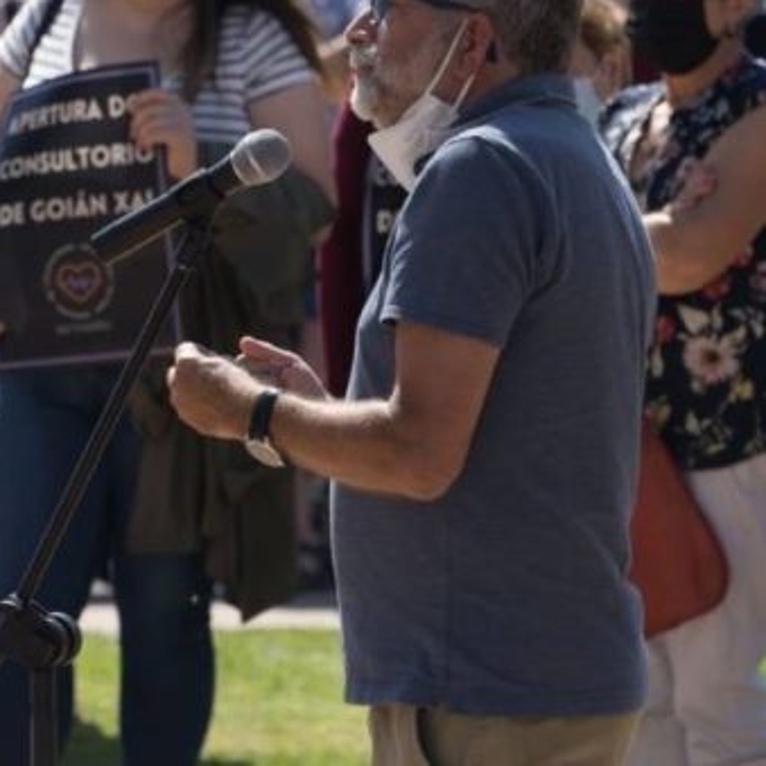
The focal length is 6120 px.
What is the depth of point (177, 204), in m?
8.436
